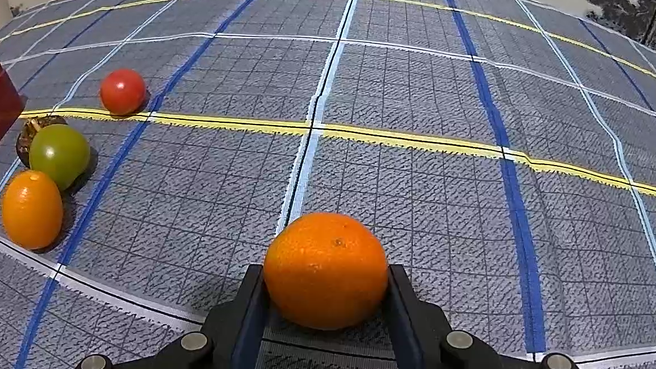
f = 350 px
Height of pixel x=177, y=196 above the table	0.0cm
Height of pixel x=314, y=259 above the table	3.1cm
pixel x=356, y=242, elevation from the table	3.0cm
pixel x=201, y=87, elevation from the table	0.0cm
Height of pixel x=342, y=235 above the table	3.1cm
